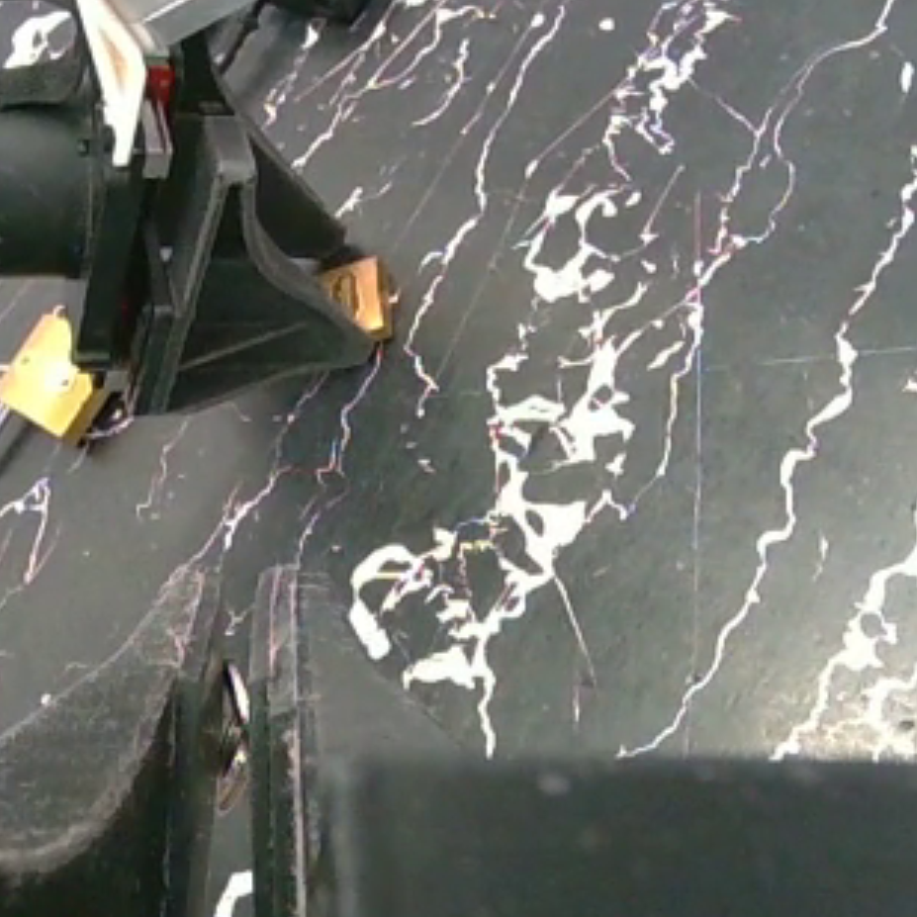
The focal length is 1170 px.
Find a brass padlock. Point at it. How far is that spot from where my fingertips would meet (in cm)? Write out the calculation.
Where the fingertips would meet: at (244, 588), depth: about 14.9 cm
Brass padlock: at (360, 289), depth: about 39.3 cm
Ahead = object depth - fingertip depth = 39.3 - 14.9 = 24.4 cm
Right of the fingertips: about 2.6 cm
Down from the fingertips: about -7.3 cm
Total distance = sqrt(ahead^2 + right^2 + down^2) = sqrt(24.4^2 + 2.6^2 + (-7.3)^2) = 25.6 cm
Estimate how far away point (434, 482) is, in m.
0.36
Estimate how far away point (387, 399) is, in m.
0.38
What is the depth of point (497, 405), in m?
0.36
